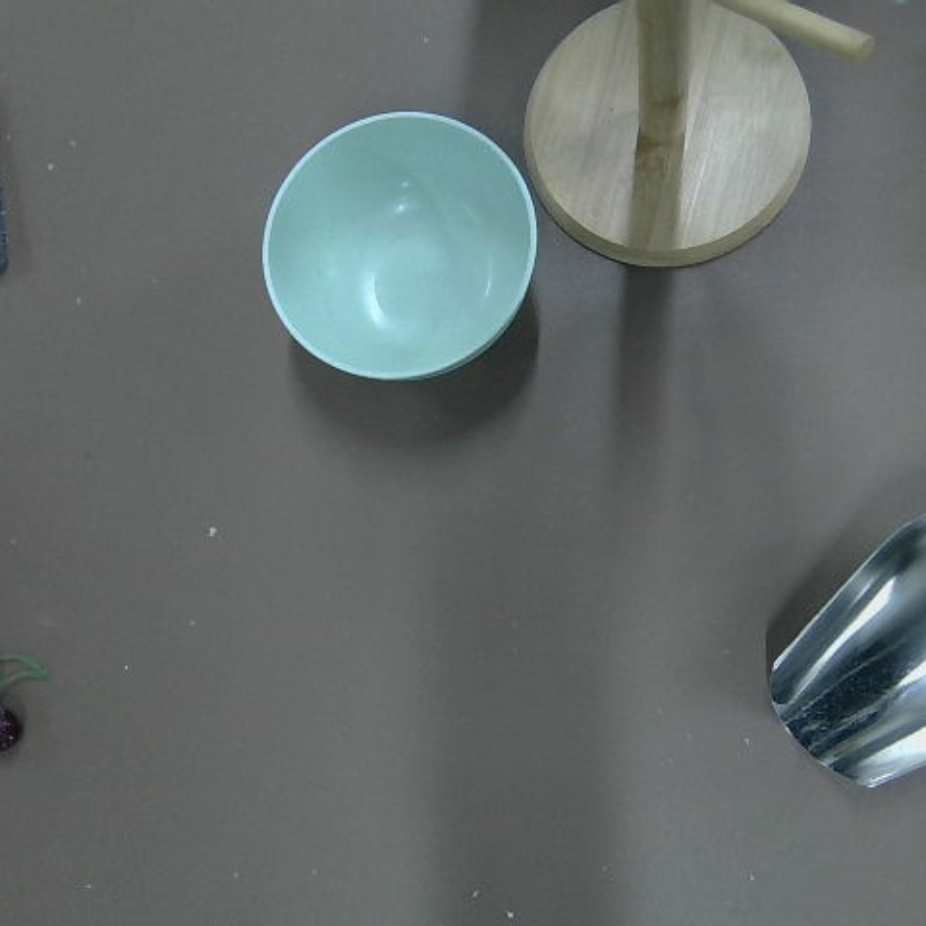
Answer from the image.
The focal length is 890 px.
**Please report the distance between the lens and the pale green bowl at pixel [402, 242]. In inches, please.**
18.8

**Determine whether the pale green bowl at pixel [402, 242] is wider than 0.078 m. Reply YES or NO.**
YES

